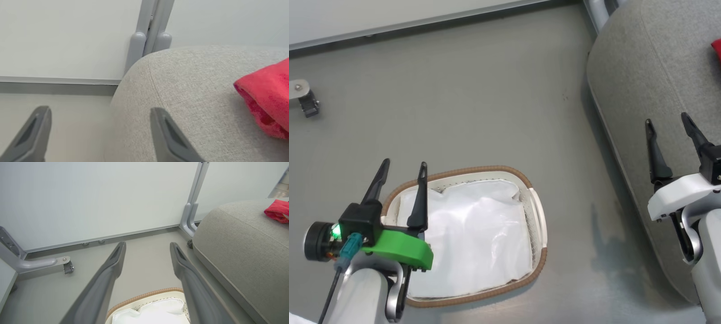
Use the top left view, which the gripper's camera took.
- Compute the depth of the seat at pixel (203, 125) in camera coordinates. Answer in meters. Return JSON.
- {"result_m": 0.279}
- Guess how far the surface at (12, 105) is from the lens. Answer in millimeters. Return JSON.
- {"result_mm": 665}
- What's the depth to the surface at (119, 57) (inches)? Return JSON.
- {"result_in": 27.5}
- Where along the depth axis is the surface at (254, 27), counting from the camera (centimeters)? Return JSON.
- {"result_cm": 74.6}
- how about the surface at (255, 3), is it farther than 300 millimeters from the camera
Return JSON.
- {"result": true}
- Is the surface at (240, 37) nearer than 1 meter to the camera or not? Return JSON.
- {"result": true}
